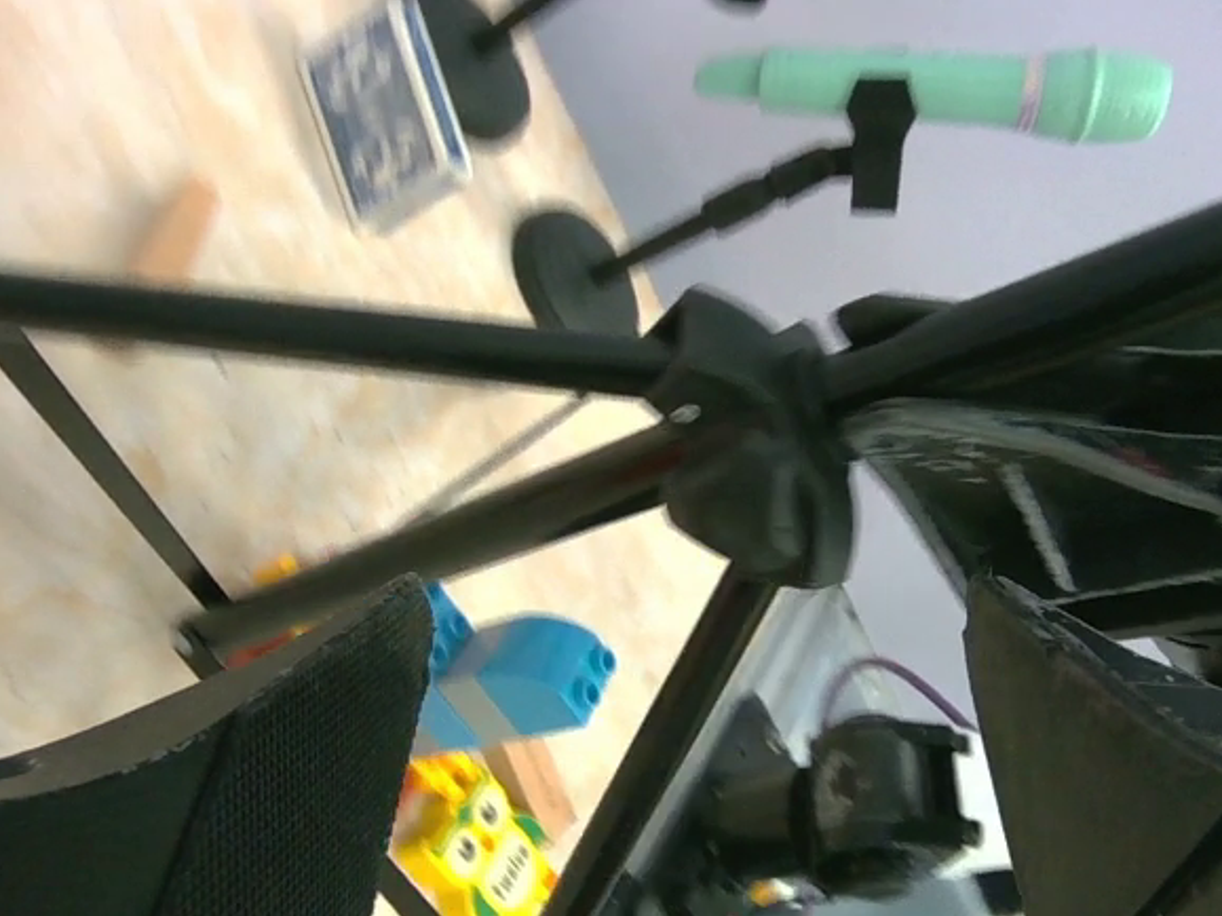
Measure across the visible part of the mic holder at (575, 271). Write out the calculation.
Real span ≈ 23.5 cm
Edge pixels: (523, 299), (903, 142)
Span in the image = √((903 - 523)² + (299 - 142)²) = 411 px
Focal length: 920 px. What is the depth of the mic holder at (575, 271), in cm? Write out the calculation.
Distance from the camera = focal length · real span / span in the image = 920 · 23.5 / 411 = 52.6 cm
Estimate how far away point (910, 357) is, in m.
0.18
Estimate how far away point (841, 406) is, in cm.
18.1
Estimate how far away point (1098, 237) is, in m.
0.63
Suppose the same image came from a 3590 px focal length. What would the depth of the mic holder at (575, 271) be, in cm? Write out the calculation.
Distance from the camera = focal length · real span / span in the image = 3590 · 23.5 / 411 = 205.3 cm
